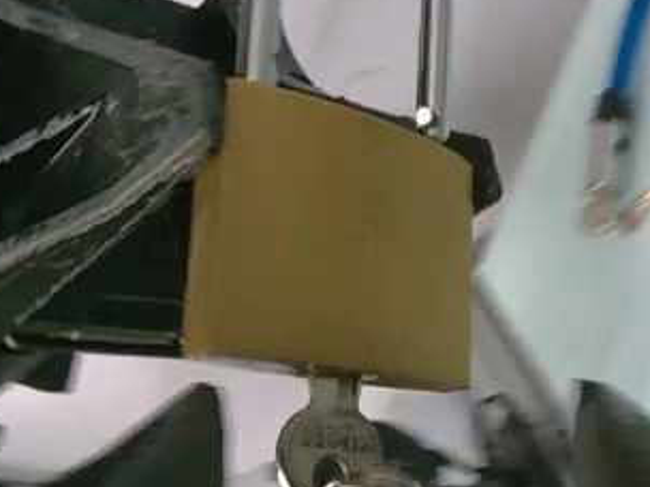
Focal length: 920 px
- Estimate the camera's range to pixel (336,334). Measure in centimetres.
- 14.2cm
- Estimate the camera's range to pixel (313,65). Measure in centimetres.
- 67.7cm
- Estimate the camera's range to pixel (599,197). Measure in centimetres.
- 51.0cm
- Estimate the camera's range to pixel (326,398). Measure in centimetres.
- 14.5cm
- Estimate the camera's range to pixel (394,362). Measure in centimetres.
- 14.7cm
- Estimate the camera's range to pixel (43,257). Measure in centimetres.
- 16.8cm
